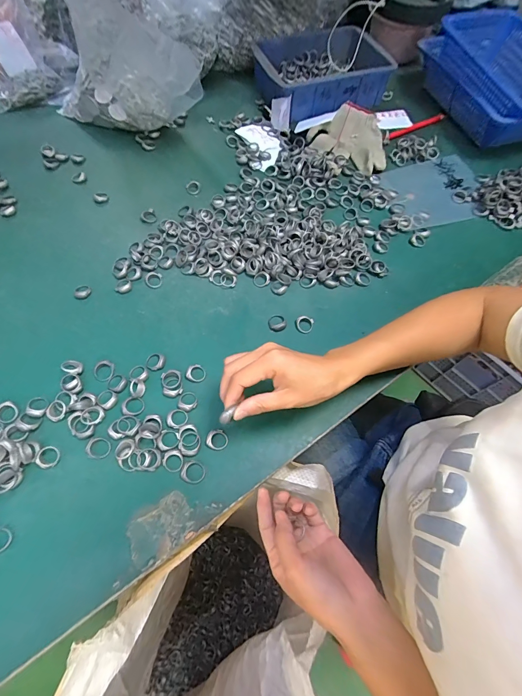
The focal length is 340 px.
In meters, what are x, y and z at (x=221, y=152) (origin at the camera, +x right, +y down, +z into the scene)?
(-0.075, -0.366, 0.628)

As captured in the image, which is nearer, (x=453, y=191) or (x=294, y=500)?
(x=294, y=500)

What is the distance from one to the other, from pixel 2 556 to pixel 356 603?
33.4 centimetres

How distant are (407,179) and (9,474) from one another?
28.16 inches

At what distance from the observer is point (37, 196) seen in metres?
0.552

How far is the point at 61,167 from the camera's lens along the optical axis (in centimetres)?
59.0

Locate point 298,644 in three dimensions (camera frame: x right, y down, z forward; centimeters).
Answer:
(3.8, 30.5, 34.5)

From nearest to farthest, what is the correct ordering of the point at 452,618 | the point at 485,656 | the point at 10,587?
the point at 485,656 < the point at 452,618 < the point at 10,587

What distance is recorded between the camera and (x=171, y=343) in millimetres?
435

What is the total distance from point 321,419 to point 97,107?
0.675 metres

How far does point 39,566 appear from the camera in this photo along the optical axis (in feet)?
1.069

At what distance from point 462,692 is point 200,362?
351 mm

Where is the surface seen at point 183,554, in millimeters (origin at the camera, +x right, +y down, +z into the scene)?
(-79, 211, 344)

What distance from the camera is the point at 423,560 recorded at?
0.848ft

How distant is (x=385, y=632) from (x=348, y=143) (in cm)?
70.6

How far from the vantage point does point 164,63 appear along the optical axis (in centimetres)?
54.4

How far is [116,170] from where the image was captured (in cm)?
59.1

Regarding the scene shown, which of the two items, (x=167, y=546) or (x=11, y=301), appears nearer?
(x=167, y=546)

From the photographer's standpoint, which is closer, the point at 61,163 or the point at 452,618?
the point at 452,618

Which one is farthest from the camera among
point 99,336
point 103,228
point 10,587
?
point 103,228

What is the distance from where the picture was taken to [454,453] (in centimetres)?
28.3

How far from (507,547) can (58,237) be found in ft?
2.071

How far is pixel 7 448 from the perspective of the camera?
35.2cm
